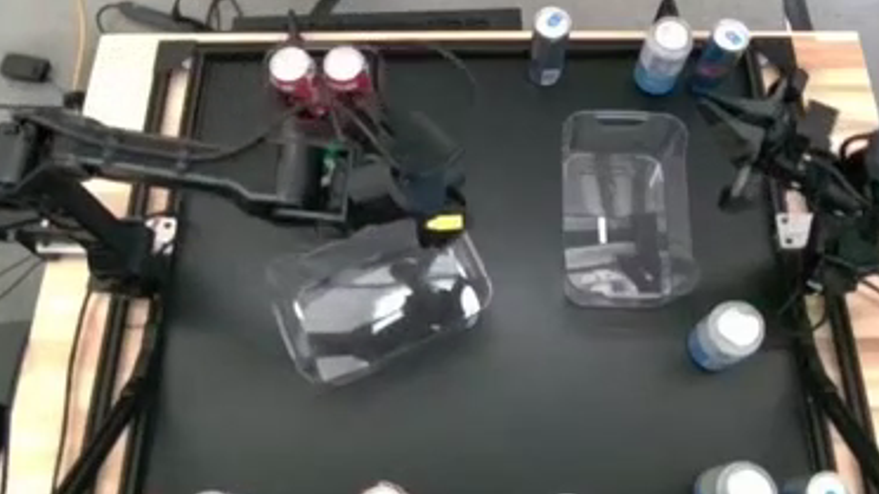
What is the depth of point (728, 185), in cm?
83.0
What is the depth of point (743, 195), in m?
0.77
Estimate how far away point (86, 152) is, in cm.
64.5
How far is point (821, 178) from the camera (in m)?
0.80
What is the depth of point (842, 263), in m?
0.90
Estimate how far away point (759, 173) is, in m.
0.78
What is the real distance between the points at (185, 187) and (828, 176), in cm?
65.0
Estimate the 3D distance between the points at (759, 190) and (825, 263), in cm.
21.4
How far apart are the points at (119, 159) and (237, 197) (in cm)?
10.4
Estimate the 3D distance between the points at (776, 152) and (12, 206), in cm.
75.3
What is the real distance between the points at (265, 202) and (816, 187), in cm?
57.1
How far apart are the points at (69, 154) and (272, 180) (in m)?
0.17
